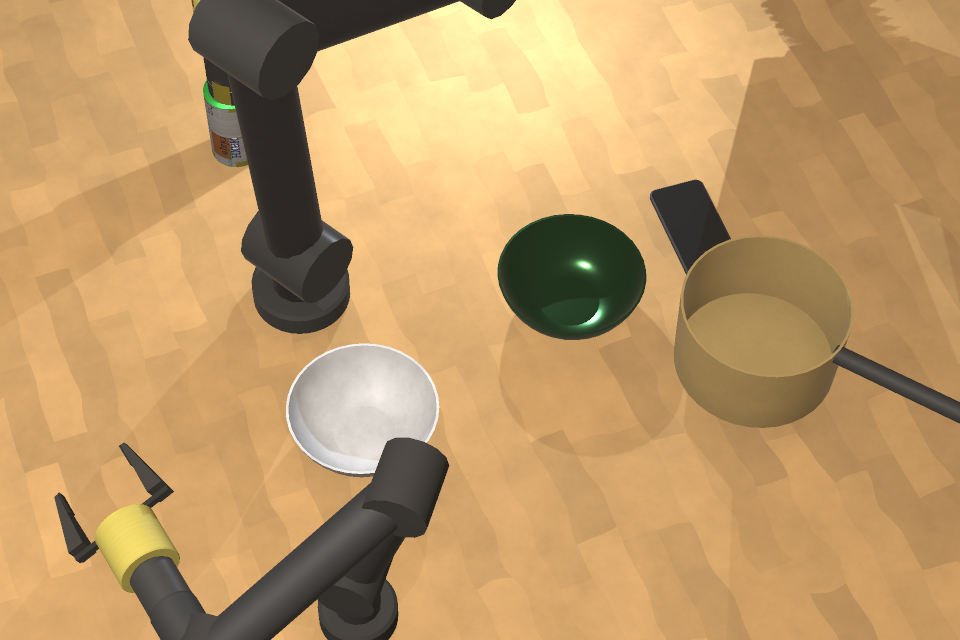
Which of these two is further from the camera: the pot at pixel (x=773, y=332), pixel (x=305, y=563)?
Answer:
the pot at pixel (x=773, y=332)
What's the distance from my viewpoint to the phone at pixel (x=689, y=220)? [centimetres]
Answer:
247cm
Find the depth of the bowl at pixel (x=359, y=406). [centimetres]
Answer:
231cm
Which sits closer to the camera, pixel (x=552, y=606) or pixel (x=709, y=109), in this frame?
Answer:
pixel (x=552, y=606)
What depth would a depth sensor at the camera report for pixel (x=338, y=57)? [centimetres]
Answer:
263cm
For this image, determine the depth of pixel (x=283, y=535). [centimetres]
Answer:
222cm
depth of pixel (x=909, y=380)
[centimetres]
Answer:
219cm
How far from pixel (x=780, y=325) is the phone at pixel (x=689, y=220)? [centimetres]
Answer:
19cm
